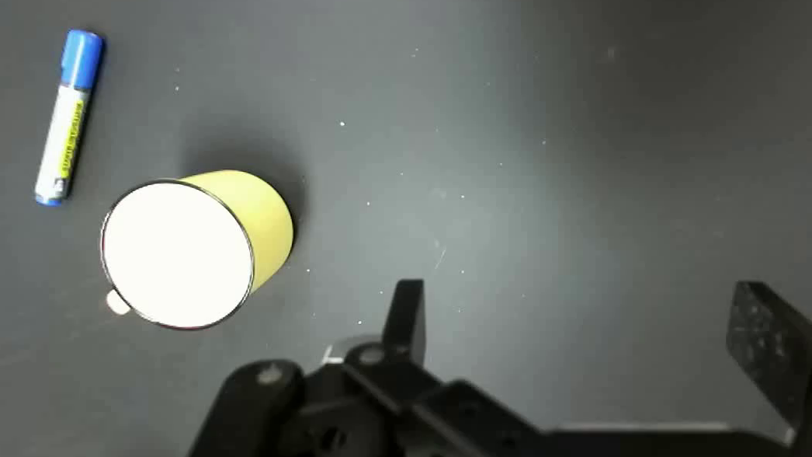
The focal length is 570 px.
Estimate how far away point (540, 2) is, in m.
0.383
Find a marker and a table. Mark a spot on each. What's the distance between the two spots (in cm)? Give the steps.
Marker: pixel (69, 117), depth ≈ 40.7 cm
Table: pixel (518, 145), depth ≈ 40.8 cm
Gap in the image plane ≈ 32.1 cm
Depth gap = 40.8 - 40.7 = 0.1 cm
Straight-line distance = sqrt(gap in the image plane^2 + depth gap^2) = sqrt(32.1^2 + 0.1^2) = 32.1 cm
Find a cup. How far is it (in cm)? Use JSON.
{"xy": [195, 251], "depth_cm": 34.8}
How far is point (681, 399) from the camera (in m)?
0.451
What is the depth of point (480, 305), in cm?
44.0
